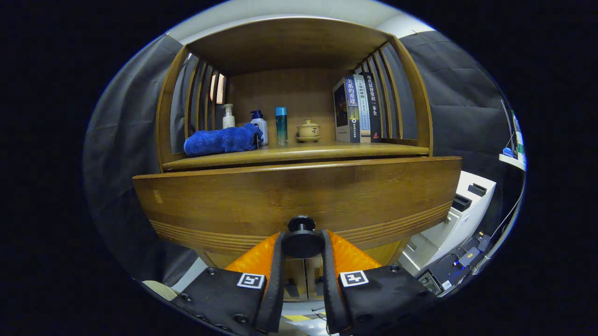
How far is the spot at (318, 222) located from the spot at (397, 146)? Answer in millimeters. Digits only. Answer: 232
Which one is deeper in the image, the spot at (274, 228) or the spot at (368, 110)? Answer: spot at (368, 110)
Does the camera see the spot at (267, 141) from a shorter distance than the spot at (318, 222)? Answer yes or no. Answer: No.
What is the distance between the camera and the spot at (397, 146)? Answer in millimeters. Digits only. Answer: 261
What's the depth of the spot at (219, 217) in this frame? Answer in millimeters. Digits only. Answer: 159
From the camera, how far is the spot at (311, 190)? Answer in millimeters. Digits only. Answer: 157
